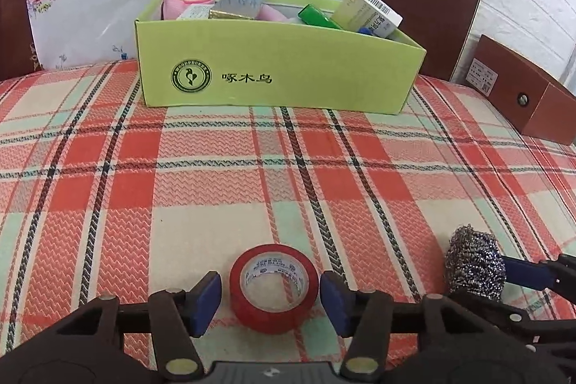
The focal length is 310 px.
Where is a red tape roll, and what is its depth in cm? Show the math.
Pixel: (280, 259)
Edge pixels: (274, 244), (274, 334)
Apparent size = 334 − 244 = 90 px
True size ≈ 4.8 cm
Depth = focal length × true size ÷ apparent size = 310 × 4.8 ÷ 90 = 16.5 cm
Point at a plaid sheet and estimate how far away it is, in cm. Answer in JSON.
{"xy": [80, 191], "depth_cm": 19.6}
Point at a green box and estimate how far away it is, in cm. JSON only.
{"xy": [189, 61], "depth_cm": 23.8}
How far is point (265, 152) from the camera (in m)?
0.24
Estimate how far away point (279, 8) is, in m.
0.34
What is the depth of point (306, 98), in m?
0.29
